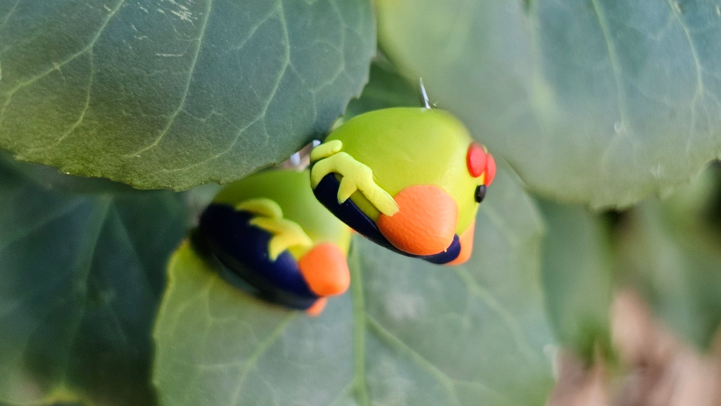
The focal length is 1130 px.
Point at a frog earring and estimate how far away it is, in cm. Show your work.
Location: (405, 181)
Opposite edges: (317, 147), (476, 208)
Apparent size = sqrt((476 - 317)^2 + (208 - 147)^2) = 170 px
Real size: about 1.5 cm
Depth = focal length * real size / apparent size = 1130 * 1.5 / 170 = 10.0 cm
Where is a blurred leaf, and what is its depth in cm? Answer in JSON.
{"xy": [592, 19], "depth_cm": 10.1}
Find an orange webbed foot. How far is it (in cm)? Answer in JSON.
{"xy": [421, 220], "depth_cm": 9.9}
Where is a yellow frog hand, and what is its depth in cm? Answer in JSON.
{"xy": [350, 177], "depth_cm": 10.0}
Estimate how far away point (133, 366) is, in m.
0.149
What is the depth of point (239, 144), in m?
0.106
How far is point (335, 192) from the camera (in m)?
0.101
